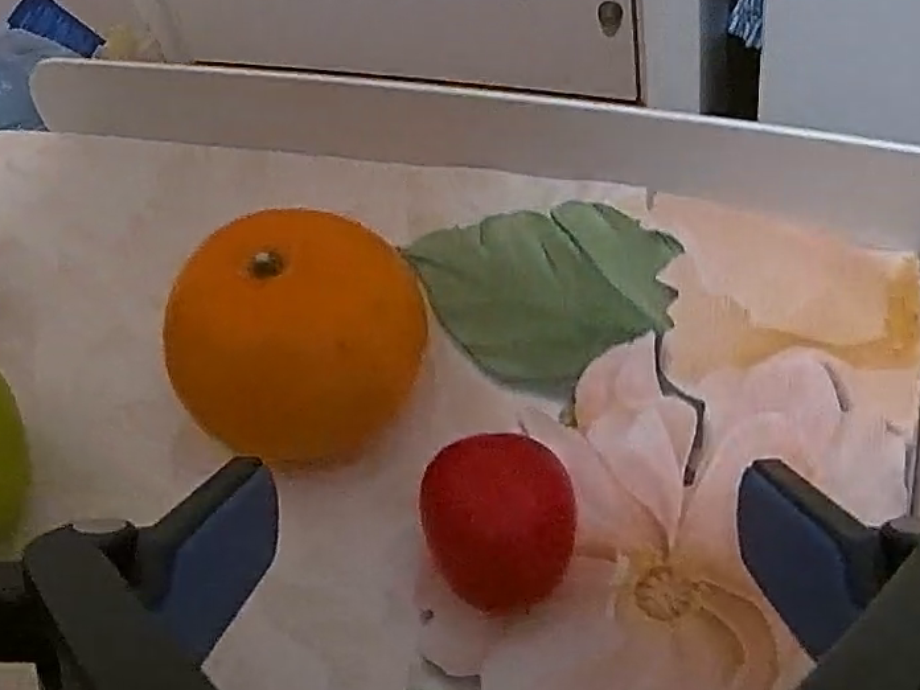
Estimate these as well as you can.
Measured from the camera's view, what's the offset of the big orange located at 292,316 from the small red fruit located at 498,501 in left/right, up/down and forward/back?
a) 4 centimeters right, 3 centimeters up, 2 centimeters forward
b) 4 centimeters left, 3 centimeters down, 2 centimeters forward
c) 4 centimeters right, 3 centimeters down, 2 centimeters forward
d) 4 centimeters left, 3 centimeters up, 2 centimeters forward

d

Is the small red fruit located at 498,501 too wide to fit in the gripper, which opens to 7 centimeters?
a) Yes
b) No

b

